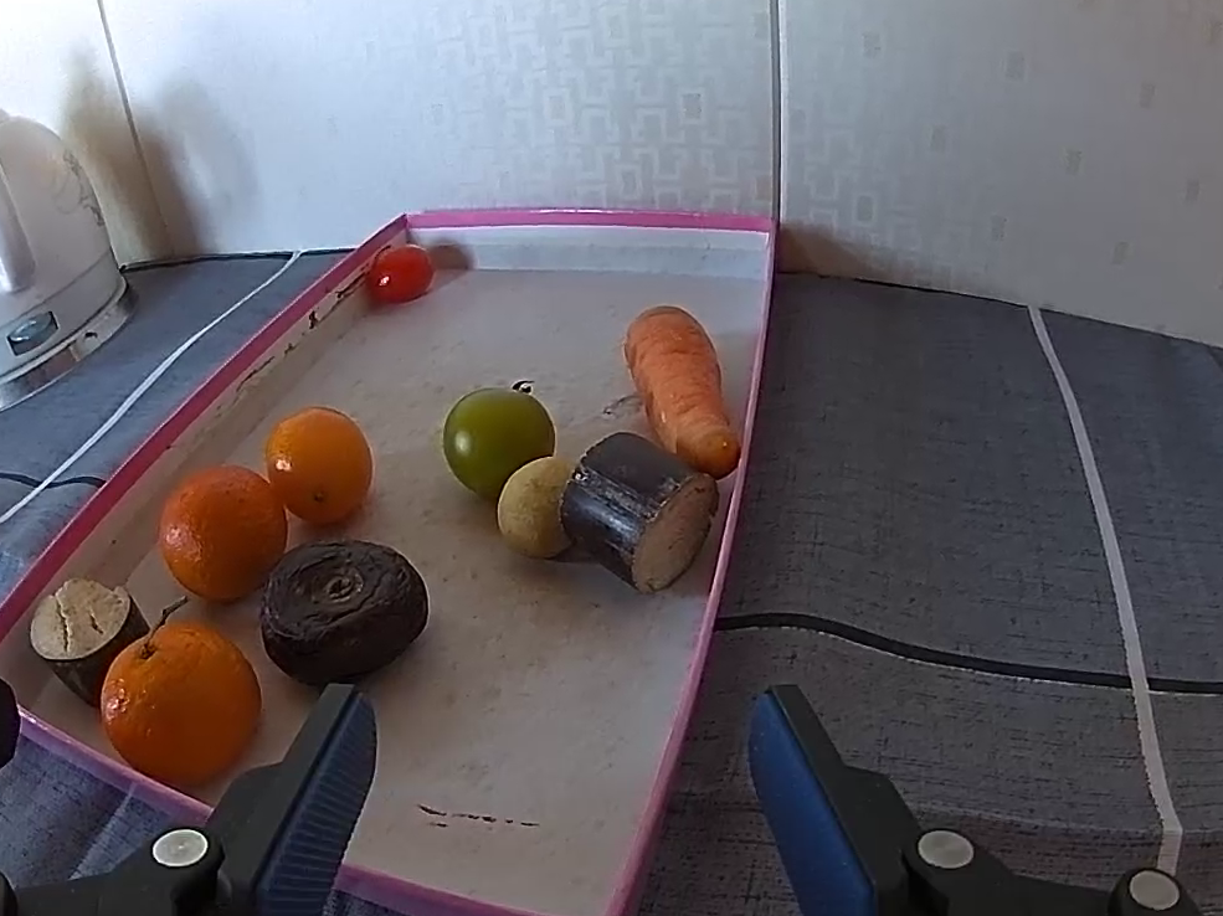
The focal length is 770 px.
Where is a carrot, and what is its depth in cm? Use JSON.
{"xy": [671, 358], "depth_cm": 23.5}
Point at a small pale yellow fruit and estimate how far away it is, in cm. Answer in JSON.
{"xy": [532, 497], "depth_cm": 20.2}
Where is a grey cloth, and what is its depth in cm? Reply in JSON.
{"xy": [919, 570], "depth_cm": 19.4}
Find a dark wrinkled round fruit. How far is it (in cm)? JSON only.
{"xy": [339, 603], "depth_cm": 17.8}
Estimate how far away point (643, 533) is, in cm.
17.7
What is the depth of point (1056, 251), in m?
0.277
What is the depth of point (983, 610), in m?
0.180
